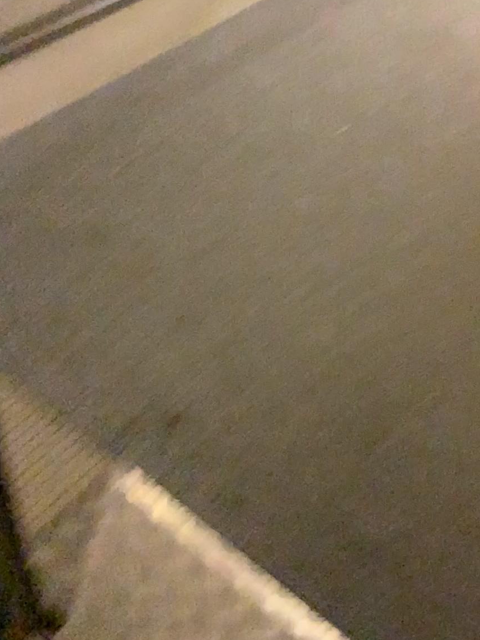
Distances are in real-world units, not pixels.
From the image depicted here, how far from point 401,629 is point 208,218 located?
1048 millimetres

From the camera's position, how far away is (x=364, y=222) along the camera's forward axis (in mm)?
2153

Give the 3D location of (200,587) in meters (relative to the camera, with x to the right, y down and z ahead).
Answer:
(-0.06, 0.43, 1.50)

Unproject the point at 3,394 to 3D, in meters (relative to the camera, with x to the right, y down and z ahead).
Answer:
(-0.45, 0.14, 1.76)

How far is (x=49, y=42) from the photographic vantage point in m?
2.62

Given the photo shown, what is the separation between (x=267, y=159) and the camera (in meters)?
2.30

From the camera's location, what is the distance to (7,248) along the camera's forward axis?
80.3 inches

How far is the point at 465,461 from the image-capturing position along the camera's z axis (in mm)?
1701

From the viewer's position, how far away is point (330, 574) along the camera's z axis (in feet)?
5.06

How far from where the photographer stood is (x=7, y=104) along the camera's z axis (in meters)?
2.40

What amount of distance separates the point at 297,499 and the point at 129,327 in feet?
1.72

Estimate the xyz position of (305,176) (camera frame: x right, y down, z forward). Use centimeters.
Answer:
(17, -37, 226)

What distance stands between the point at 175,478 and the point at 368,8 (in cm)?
187

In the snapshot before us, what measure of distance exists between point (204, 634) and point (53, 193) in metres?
1.15

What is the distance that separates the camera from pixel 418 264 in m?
2.06

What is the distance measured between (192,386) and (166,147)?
79 cm

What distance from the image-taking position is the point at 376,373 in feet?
6.02
